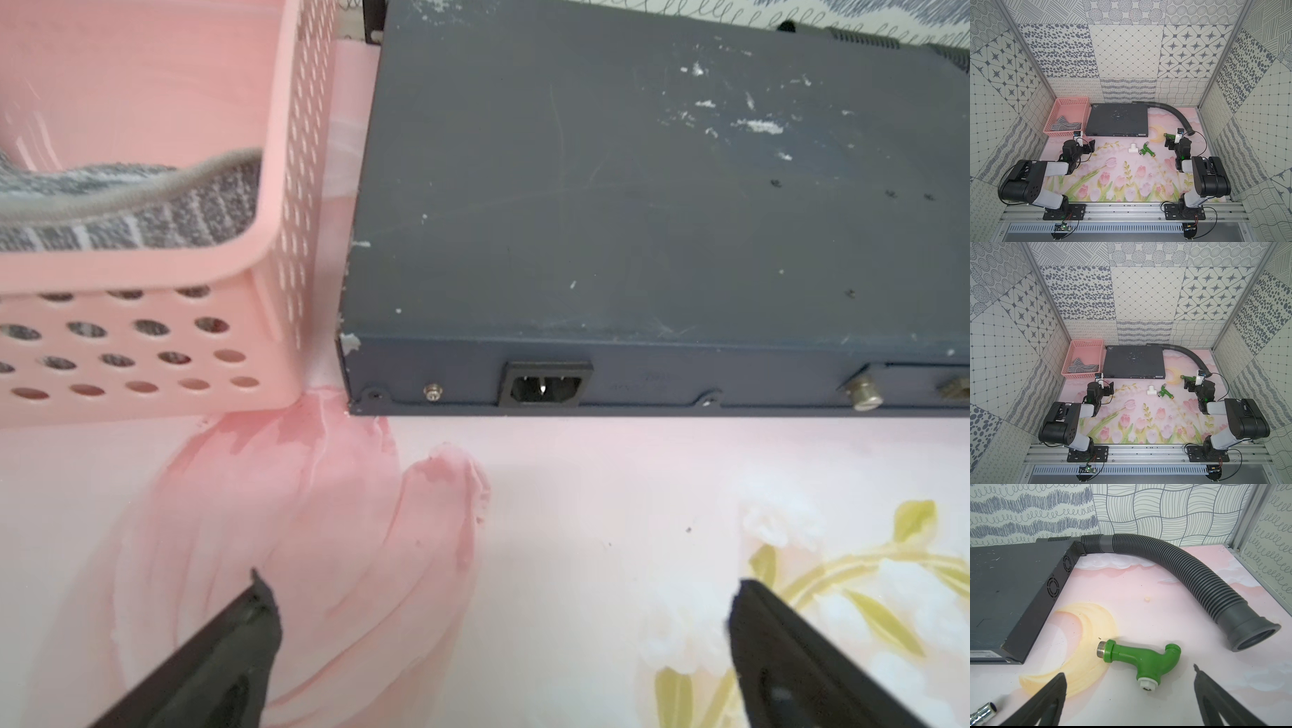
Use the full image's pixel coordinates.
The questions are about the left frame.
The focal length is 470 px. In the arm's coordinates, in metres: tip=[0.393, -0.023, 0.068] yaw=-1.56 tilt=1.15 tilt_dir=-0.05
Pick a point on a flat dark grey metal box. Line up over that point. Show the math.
Flat dark grey metal box: pixel (677, 186)
Where the gripper would land: (479, 653)
Offset right in the image ≈ 0.083 m
Offset up in the image ≈ 0.171 m
Image right, in the arm's axes = (cos(yaw), sin(yaw)) = (cos(-1.56), sin(-1.56)) = (0.011, -1.000)
Image up, in the arm's axes = (-sin(yaw), cos(yaw)) = (1.000, 0.011)
Move = offset right × image right + offset up × image up = 0.083 × (0.011, -1.000) + 0.171 × (1.000, 0.011) = (0.172, -0.081) m
Target = tip + move = (0.393, -0.023) + (0.172, -0.081) = (0.565, -0.104) m
Length of the move = √(0.172² + (-0.081)²) = 0.190 m
Already lined up (within 0.02 m)? 0.190 ≥ 0.02, so no
